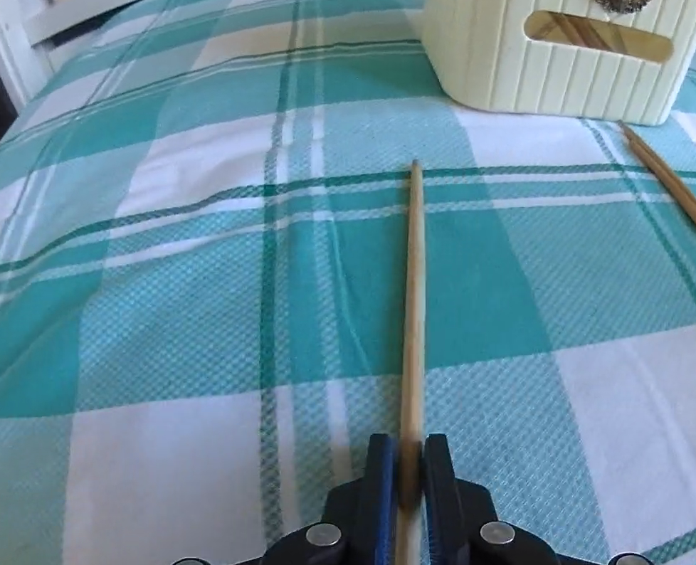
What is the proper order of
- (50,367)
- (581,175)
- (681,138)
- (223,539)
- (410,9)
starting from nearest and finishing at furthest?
(223,539) → (50,367) → (581,175) → (681,138) → (410,9)

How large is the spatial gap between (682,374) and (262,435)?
0.484 feet

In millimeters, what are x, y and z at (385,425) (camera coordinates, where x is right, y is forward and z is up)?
(11, 125, -42)

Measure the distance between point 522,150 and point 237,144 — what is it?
0.14 m

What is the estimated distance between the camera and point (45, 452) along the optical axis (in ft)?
0.41

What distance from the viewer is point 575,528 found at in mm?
99

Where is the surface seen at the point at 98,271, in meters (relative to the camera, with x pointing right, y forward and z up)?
(-0.112, 0.174, 0.008)

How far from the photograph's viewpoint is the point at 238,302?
157 millimetres

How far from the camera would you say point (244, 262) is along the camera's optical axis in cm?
16.8

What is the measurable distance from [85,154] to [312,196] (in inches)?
6.66

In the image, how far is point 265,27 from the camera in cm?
33.6

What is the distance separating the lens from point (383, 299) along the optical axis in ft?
0.50

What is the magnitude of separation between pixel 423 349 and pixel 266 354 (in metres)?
0.05

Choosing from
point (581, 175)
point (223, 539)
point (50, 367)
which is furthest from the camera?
point (581, 175)

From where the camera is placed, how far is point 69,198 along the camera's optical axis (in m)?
0.21

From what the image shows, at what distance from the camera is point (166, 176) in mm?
209

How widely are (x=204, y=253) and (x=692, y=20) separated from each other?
0.28m

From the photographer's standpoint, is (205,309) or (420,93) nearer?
(205,309)

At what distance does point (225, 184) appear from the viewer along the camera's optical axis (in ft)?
0.65

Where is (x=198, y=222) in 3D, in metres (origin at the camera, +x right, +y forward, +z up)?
(-0.065, 0.184, 0.027)

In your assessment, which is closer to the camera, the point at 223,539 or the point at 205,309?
the point at 223,539

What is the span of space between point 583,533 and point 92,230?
0.24m

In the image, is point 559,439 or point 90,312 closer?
point 559,439
